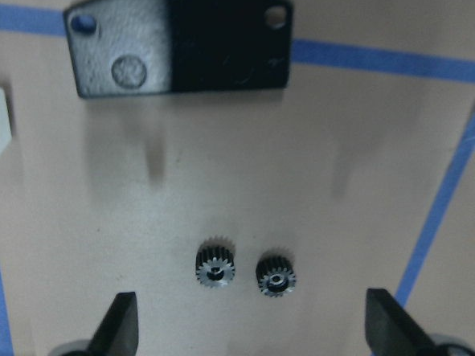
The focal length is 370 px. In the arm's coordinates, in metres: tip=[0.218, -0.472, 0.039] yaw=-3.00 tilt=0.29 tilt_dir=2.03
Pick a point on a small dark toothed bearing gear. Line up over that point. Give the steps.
Small dark toothed bearing gear: pixel (276, 275)
Spot straight below the gripper: (235, 237)
Gap right in the picture ≈ 0.022 m
Gap up in the picture ≈ -0.023 m
Picture right, in the arm's axes = (cos(yaw), sin(yaw)) = (cos(-3.00), sin(-3.00)) = (-0.990, -0.141)
Picture up, in the arm's axes = (-sin(yaw), cos(yaw)) = (0.141, -0.990)
Move = gap right * picture right + gap up * picture up = 0.022 * (-0.990, -0.141) + (-0.023) * (0.141, -0.990) = (-0.025, 0.020) m
Goal = tip + move = (0.218, -0.472) + (-0.025, 0.020) = (0.193, -0.452) m
Distance to move = sqrt((-0.025)^2 + 0.020^2) = 0.032 m
Lined up before the move (within 0.02 m)? 0.032 >= 0.02, so no
